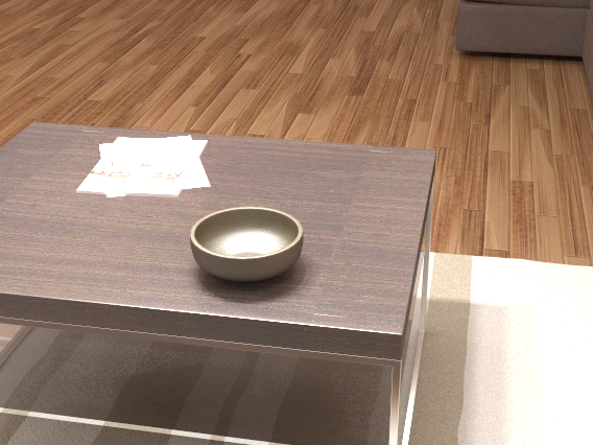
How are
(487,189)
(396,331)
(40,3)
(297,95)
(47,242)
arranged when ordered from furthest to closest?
(40,3) → (297,95) → (487,189) → (47,242) → (396,331)

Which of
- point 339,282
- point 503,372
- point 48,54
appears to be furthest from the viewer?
point 48,54

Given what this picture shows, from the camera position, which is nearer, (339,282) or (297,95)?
(339,282)

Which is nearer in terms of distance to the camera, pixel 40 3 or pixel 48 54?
pixel 48 54

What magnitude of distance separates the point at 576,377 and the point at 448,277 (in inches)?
22.9

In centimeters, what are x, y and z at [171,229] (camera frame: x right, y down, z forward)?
(-27, 1, 198)

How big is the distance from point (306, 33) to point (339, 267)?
3.75m

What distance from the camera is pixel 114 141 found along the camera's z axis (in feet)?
7.97

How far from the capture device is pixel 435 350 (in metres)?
2.52

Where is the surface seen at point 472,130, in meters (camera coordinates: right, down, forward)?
(0.76, -0.40, 4.01)

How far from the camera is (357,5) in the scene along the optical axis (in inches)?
235

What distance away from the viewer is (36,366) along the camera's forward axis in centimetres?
204

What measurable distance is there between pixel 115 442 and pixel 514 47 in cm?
336

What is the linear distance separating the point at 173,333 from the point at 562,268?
5.28 feet

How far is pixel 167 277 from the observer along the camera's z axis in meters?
1.80

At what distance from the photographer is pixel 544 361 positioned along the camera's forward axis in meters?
2.48

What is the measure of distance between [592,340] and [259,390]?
109 centimetres

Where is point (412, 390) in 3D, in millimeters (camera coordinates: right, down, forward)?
(297, 428, 2359)

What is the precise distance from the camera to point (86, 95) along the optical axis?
4456 millimetres

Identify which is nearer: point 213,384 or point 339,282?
point 339,282

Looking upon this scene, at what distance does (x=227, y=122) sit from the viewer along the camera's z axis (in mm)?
4113

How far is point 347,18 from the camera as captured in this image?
18.7ft

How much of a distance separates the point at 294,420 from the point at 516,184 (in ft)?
6.30
